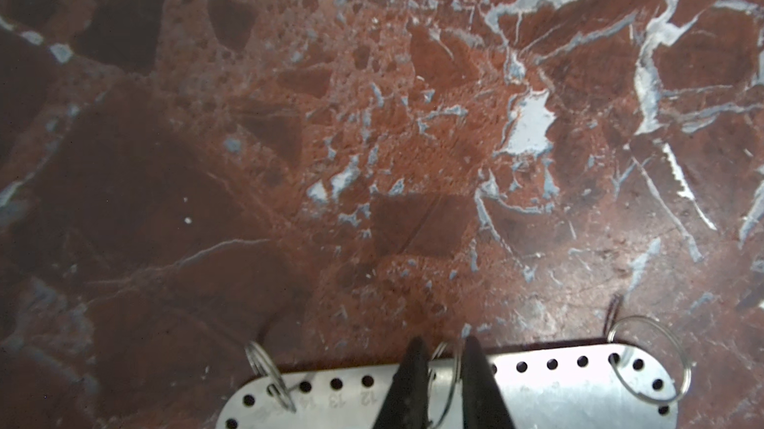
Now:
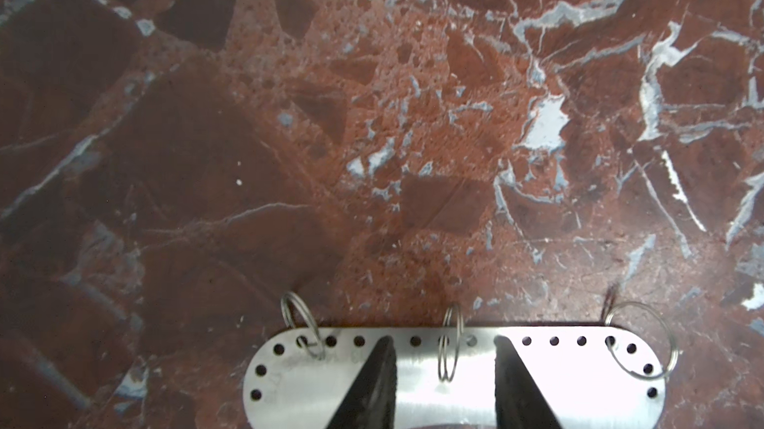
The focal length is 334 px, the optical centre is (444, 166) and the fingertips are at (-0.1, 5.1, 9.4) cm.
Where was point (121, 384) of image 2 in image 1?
out of view
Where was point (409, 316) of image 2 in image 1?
[392, 351]
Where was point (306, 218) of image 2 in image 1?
[266, 254]
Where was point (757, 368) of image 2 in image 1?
out of view
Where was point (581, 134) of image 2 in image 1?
[571, 132]
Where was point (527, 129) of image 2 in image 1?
[508, 132]
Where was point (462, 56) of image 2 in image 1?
[428, 54]
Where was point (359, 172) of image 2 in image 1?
[322, 197]
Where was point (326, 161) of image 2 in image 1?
[283, 188]
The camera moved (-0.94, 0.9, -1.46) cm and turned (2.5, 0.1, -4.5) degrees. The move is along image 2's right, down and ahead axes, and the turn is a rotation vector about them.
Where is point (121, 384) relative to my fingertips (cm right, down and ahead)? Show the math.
Match in image 1: out of view, so can't triangulate
Estimated depth ≈ 12.0 cm
Right of the camera ≈ -11.7 cm
Down from the camera ≈ 7.4 cm
Offset = (right, down, depth) - fingertips = (-11.7, 7.4, 12.0) - (-0.1, 5.1, 9.4) = (-11.6, 2.3, 2.6) cm
Is that point where the fingertips would close? no
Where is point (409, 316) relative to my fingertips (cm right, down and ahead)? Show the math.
Match in image 1: (392, 351)
Lens distortion: small
Without the rotation = (392, 351) rotated by (-2.5, -0.1, 4.5) degrees = (375, 366)
Disparity in y = 366 - 316 = 50 px
Pixels from centre = 366 - 166 = 200 px
Depth = (focal length × move down - pixels from centre × move ahead) / disparity = (334 × 0.9 - 200 × (-1.46)) / 50 = (300.6 - (-292)) / 50 = 592.6 / 50 = 11.9 cm
Right of the camera ≈ -1.2 cm
Down from the camera ≈ 5.0 cm
Offset = (right, down, depth) - fingertips = (-1.2, 5.0, 11.9) - (-0.1, 5.1, 9.4) = (-1.1, -0.1, 2.5) cm
Is that point where the fingertips would close? no
